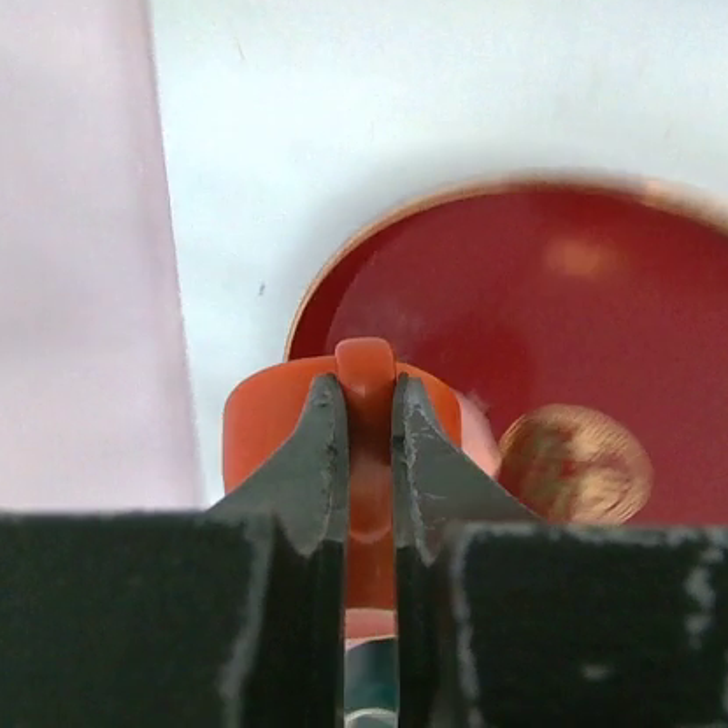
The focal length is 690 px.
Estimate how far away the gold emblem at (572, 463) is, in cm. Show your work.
Physical size ≈ 7.0 cm
Opposite edges: (503, 460), (650, 468)
Size in the image = √((650 - 503)² + (468 - 460)²) = 147 px
Depth = focal length · physical size / size in the image = 690 · 7.0 / 147 = 32.9 cm
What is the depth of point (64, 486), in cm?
39.5
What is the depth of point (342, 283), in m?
0.34
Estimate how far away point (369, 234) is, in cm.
30.4
